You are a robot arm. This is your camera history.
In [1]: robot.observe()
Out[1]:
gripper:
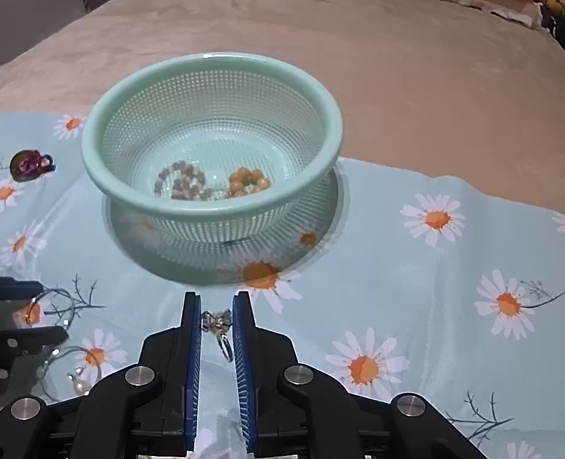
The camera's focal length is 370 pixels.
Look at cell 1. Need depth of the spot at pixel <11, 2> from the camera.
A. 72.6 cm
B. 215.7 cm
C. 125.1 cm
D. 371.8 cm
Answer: C
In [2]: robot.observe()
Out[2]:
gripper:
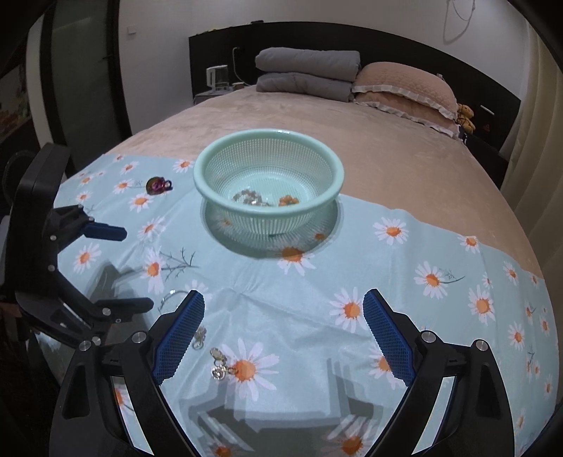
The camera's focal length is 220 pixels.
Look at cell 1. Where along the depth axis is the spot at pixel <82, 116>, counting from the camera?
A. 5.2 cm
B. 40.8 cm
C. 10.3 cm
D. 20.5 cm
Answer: B
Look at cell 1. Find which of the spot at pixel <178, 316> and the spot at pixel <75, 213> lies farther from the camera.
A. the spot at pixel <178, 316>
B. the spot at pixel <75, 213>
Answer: B
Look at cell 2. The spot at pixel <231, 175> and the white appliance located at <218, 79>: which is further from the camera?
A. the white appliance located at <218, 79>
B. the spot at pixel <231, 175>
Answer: A
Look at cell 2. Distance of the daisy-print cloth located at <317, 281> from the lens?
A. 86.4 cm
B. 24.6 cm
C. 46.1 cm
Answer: B
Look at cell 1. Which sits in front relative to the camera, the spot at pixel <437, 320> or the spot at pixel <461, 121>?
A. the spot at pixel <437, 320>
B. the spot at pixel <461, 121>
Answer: A
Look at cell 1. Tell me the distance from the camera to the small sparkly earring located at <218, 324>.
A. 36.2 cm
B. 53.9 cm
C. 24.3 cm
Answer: C
